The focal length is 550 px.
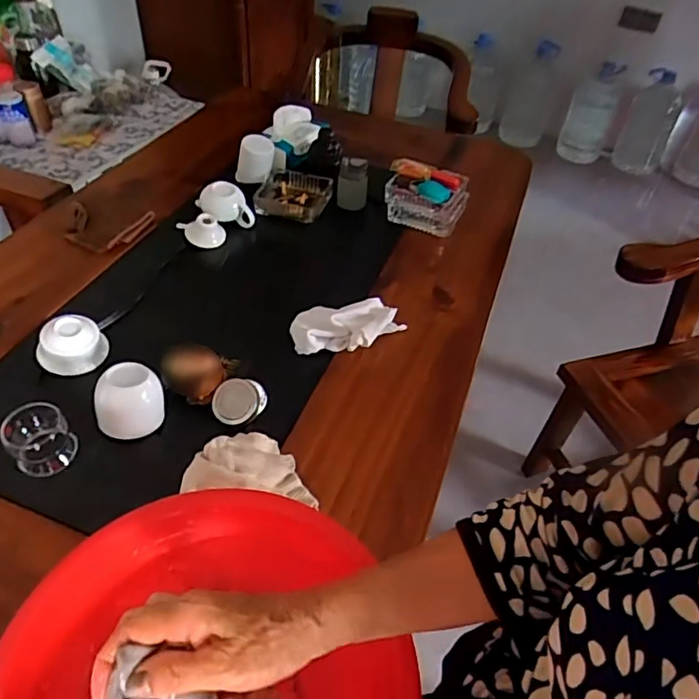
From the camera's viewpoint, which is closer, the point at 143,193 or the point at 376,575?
the point at 376,575

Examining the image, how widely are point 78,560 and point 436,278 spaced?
0.645 metres

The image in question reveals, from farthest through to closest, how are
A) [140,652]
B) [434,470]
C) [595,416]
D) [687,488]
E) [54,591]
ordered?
[595,416] > [434,470] > [54,591] > [140,652] > [687,488]

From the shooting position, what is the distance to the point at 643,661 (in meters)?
0.241

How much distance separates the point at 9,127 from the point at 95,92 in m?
0.245

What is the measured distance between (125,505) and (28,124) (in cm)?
120.7

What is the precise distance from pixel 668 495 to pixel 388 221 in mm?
789

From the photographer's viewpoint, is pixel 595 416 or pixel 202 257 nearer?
pixel 202 257

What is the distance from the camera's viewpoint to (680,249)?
112.4 cm

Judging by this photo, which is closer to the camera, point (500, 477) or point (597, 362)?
point (597, 362)

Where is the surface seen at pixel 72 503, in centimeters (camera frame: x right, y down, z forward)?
(-29.5, 16.4, 58.9)

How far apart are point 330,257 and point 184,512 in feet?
1.972

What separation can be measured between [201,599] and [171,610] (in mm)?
18

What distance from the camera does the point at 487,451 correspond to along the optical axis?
1.492m

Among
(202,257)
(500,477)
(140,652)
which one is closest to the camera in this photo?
(140,652)

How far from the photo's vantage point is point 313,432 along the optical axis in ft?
2.136

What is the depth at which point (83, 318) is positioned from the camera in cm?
72.8

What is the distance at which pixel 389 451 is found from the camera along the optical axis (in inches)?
25.97

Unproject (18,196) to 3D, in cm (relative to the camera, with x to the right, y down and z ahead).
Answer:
(-66.3, -30.7, 110.9)

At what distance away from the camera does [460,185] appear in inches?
38.25

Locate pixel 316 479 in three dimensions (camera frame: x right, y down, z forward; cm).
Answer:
(-3.7, 14.5, 61.8)

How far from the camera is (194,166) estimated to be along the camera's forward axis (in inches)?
39.66

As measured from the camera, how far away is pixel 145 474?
0.618 meters
